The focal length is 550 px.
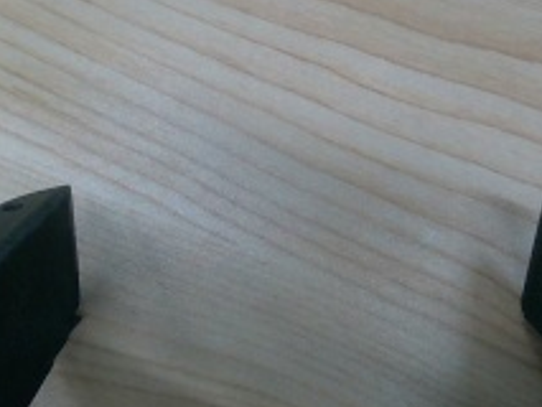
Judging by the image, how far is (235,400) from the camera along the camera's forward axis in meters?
0.093

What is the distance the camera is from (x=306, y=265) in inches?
4.11

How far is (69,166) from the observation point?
0.367 feet

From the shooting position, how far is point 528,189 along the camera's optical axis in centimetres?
11.4

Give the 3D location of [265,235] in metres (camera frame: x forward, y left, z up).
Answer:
(0.107, 0.001, -0.006)

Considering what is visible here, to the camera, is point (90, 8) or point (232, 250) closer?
point (232, 250)

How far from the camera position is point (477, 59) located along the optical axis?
0.129 meters

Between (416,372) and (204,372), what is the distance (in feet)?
0.119

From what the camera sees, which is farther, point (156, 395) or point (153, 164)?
point (153, 164)

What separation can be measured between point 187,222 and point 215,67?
3.9 cm

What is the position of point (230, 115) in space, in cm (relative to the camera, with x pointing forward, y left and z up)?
(11.9, 0.9, 1.9)

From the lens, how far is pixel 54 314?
8.2 cm

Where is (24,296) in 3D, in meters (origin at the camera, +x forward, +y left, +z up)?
(0.071, 0.033, -0.012)

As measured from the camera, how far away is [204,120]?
118mm

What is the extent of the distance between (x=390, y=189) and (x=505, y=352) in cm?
3.6

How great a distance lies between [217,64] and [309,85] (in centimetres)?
2.1

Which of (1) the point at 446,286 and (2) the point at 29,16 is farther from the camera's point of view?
(2) the point at 29,16

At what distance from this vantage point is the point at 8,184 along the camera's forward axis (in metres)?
0.109

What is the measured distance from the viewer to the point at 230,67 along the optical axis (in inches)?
4.92
